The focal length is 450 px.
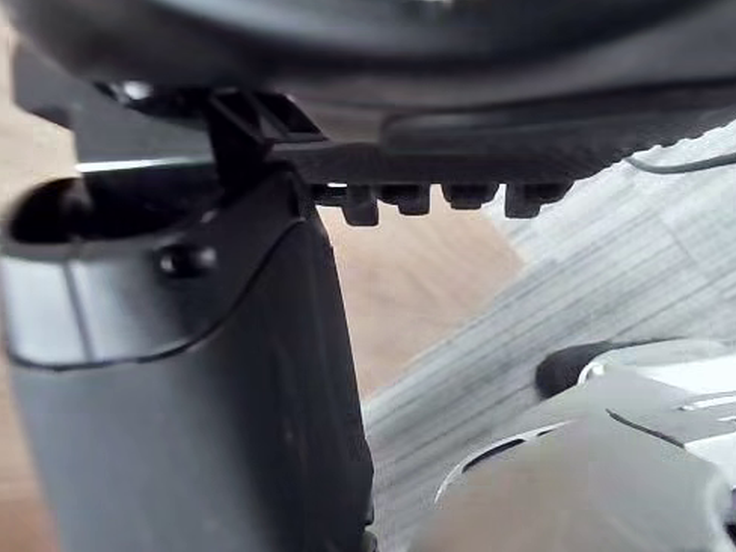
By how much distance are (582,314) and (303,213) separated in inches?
22.27

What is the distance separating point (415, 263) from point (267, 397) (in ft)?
1.234

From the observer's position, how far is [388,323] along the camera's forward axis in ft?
1.635

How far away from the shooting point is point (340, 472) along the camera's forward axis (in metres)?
0.061

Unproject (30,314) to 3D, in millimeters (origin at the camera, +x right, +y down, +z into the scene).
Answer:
(-30, 4, 44)

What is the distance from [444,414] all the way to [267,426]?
1.951 feet

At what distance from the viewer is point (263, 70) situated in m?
0.046

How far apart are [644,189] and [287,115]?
0.612 metres

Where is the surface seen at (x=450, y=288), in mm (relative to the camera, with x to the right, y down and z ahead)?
(92, 15, 506)

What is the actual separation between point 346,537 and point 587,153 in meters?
0.066

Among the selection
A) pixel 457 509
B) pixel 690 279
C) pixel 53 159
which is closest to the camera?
pixel 457 509

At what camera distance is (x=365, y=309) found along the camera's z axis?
443 mm

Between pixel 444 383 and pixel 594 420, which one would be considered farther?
pixel 444 383

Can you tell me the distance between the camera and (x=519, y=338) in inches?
22.90

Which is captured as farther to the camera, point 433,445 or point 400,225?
point 433,445

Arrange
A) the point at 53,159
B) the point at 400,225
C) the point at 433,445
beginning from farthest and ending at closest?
the point at 433,445 > the point at 400,225 > the point at 53,159

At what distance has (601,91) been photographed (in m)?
0.050

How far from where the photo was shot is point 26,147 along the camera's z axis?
187mm

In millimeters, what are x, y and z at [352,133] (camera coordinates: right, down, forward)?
(-2, -18, 60)

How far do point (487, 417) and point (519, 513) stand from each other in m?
0.544

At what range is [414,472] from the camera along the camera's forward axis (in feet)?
2.004

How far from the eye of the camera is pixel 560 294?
56.9 cm

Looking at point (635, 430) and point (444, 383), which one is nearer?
point (635, 430)
